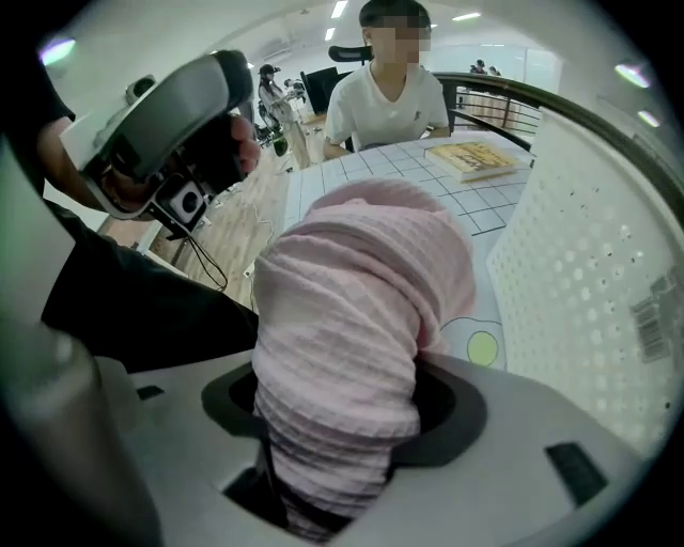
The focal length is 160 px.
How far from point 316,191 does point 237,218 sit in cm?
209.6

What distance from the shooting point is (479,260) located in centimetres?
21.2

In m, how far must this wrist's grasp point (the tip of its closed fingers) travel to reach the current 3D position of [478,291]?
0.223

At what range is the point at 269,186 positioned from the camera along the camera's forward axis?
2.126 meters

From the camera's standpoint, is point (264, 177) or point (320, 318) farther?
point (264, 177)

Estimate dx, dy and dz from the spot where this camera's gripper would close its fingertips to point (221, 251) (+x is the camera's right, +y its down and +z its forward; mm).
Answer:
(-1442, -268, 1553)

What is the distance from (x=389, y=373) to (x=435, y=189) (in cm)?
37.9

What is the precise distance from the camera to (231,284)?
1349 millimetres

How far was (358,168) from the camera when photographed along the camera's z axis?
0.418 metres

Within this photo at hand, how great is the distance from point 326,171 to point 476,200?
41.4cm

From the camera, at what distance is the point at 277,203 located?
1.814m

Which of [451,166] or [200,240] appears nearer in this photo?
[451,166]

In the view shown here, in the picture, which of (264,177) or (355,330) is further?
(264,177)

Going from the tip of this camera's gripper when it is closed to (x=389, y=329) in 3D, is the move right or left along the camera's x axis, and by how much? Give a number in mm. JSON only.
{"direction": "right", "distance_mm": 28}

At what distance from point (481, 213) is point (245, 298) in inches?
59.51

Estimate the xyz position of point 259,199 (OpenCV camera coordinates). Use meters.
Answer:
(-1.173, -0.991, 2.010)

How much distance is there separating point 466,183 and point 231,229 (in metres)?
2.350

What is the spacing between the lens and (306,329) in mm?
65

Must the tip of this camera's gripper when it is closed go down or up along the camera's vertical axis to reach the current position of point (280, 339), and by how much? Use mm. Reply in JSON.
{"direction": "up", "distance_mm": 21}

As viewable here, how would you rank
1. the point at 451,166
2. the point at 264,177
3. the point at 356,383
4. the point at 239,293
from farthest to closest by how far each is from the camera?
the point at 264,177
the point at 239,293
the point at 451,166
the point at 356,383

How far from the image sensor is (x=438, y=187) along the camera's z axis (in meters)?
0.307

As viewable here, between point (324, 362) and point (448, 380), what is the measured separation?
6.3cm

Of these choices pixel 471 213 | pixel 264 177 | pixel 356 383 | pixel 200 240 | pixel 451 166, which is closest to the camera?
pixel 356 383

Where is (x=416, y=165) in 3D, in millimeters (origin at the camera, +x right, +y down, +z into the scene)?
(200, -283, 367)

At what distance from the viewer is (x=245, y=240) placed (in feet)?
5.310

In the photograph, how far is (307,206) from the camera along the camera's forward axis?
383mm

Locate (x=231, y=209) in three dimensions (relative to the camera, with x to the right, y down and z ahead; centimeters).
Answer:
(-172.5, -92.7, 212.2)
